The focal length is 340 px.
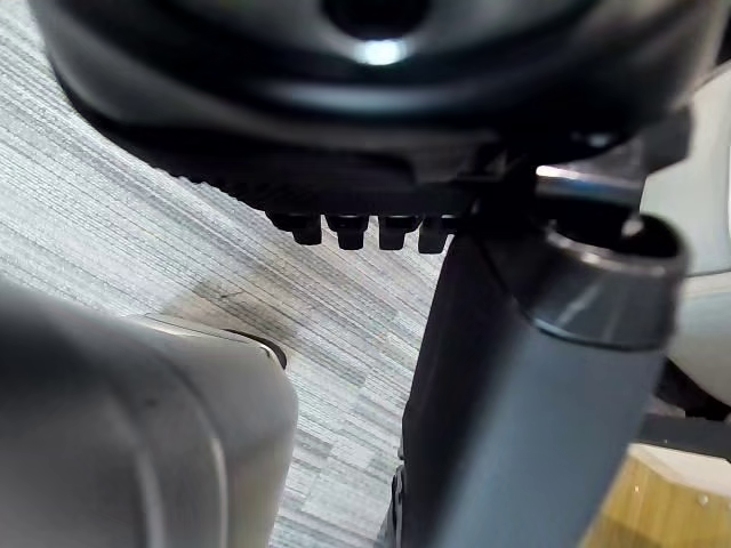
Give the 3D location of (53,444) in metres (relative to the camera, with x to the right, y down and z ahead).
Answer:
(-0.106, 0.050, 0.109)

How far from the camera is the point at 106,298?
17.73 inches

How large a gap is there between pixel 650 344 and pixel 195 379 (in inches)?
8.20

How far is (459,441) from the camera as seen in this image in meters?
0.05

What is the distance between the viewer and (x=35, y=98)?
1.414 feet

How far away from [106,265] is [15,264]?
3.75 inches

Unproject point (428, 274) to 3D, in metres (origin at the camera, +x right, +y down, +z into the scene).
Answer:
(0.096, -0.034, 0.660)

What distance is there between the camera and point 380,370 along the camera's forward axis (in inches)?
23.69

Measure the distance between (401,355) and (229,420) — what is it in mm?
462

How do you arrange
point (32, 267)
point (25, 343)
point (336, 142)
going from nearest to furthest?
point (336, 142), point (25, 343), point (32, 267)

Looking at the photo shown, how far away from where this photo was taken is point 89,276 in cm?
44.4

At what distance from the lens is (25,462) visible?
99mm

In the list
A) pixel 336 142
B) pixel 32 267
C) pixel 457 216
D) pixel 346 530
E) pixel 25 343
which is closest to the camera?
pixel 336 142

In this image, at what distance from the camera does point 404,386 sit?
61.8 centimetres

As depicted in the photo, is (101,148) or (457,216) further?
(101,148)

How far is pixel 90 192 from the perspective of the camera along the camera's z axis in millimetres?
452

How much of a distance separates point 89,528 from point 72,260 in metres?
0.46

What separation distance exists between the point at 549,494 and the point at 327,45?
0.06m

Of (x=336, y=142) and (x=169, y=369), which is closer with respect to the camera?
(x=336, y=142)

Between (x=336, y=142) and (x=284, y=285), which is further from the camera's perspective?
(x=284, y=285)

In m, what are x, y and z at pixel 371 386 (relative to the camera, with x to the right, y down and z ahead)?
(-0.013, 0.165, 0.591)

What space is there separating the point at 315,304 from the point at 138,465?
17.06 inches

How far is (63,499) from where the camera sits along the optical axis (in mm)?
104
